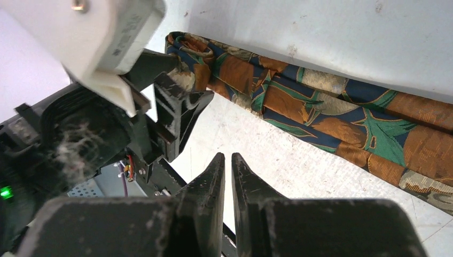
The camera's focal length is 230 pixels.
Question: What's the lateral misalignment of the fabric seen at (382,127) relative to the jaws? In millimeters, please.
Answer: 115 millimeters right

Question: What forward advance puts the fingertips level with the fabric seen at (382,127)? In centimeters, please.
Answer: around 2.7 centimeters

